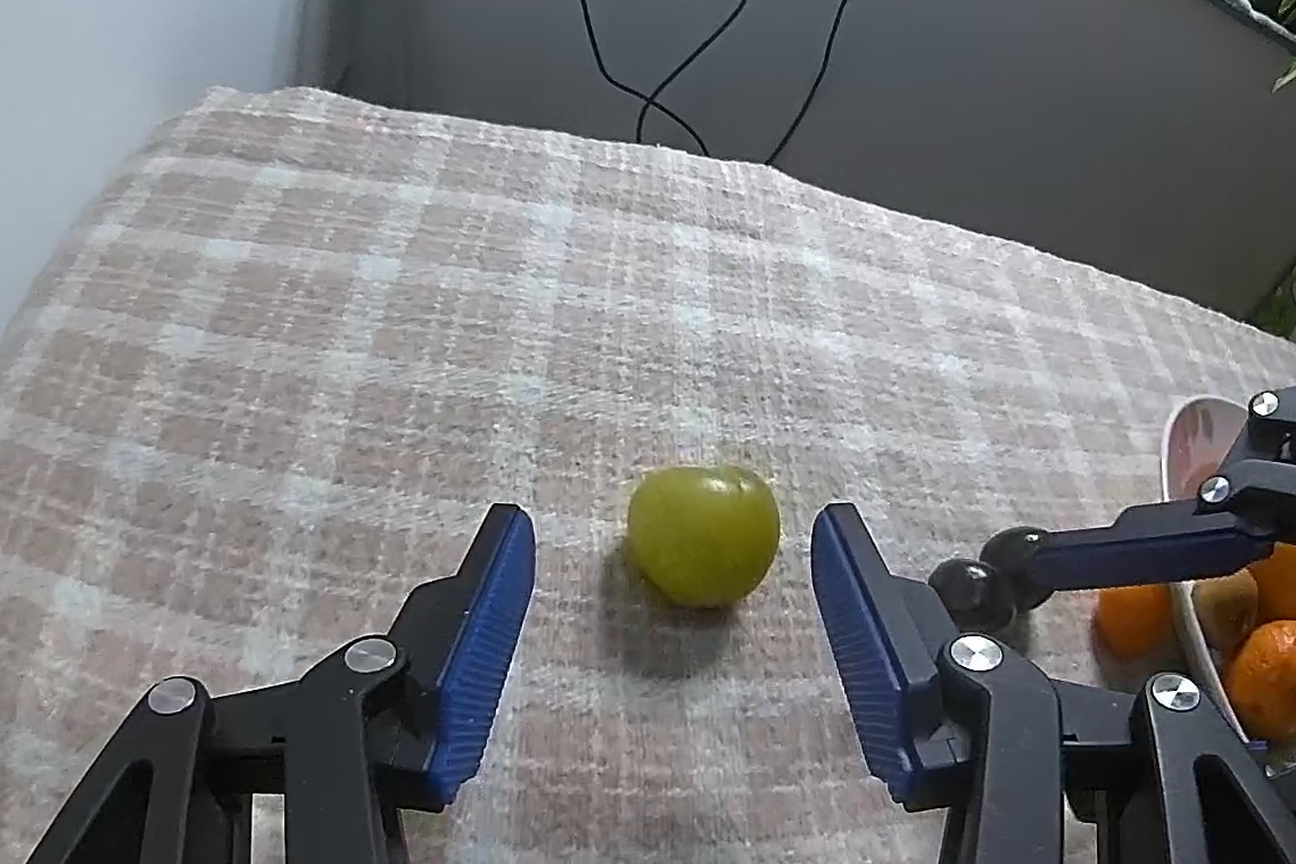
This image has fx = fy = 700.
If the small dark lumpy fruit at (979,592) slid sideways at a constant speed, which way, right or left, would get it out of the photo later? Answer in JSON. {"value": "left"}
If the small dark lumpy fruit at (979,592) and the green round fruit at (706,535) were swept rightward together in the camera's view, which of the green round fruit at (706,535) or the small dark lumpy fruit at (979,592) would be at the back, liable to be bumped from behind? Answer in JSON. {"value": "the green round fruit"}
